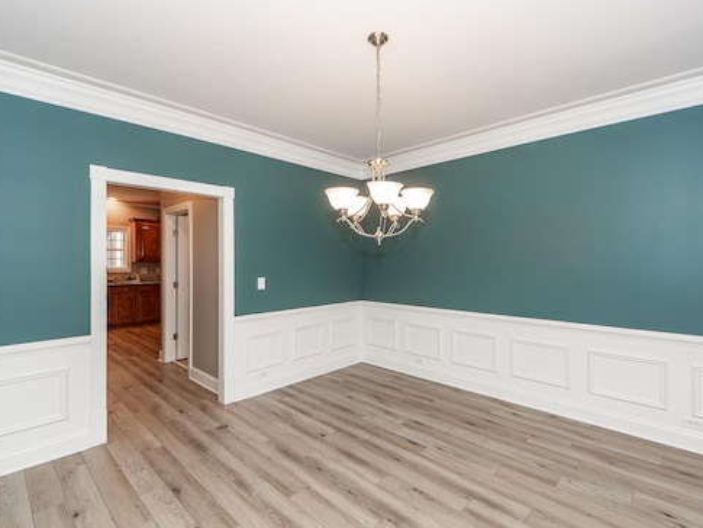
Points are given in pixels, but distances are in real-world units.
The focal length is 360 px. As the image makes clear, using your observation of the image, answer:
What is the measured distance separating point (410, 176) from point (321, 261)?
162 cm

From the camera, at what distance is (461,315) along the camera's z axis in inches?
163

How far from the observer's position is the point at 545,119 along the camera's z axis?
3423 millimetres

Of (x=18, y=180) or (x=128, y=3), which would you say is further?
(x=18, y=180)

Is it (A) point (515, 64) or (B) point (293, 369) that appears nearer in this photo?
(A) point (515, 64)

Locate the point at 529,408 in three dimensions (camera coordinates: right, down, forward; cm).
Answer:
(181, 146, 350)

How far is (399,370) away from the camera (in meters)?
4.73

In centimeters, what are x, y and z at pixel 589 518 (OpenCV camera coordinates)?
(140, 149, 200)

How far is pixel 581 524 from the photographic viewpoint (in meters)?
1.96

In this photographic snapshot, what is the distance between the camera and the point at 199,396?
4.04m

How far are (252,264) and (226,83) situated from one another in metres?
1.85

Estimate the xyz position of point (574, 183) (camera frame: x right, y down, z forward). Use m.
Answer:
(2.14, -0.76, 3.32)

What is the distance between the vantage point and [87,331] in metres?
3.02

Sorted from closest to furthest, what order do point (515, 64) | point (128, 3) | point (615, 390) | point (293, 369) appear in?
point (128, 3)
point (515, 64)
point (615, 390)
point (293, 369)

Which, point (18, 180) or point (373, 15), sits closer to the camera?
point (373, 15)

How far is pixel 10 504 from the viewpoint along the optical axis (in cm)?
235

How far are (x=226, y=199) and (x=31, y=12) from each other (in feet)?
6.29

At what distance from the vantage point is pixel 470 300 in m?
4.08

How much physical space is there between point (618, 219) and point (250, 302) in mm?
3720

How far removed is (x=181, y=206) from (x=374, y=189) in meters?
3.63

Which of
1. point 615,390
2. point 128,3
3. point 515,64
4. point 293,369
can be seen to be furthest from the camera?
point 293,369

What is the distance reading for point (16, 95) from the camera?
2797mm

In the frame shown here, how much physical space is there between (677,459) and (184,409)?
427 centimetres
